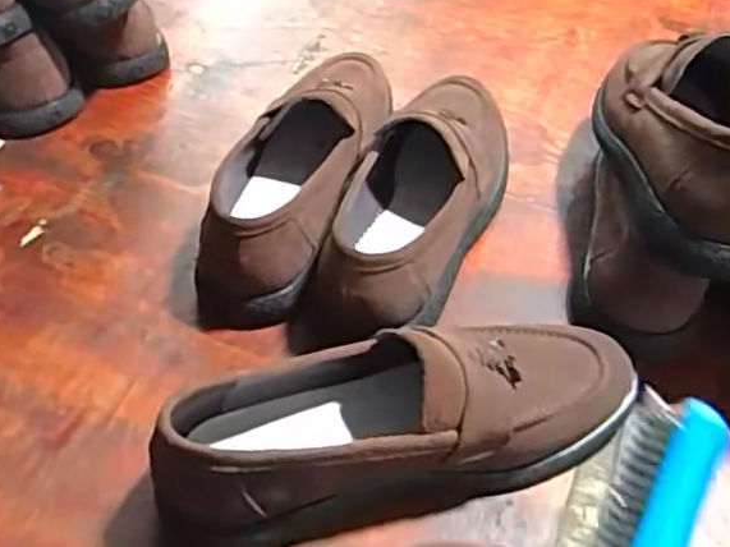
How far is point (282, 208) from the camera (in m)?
0.533
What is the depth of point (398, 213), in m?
0.515
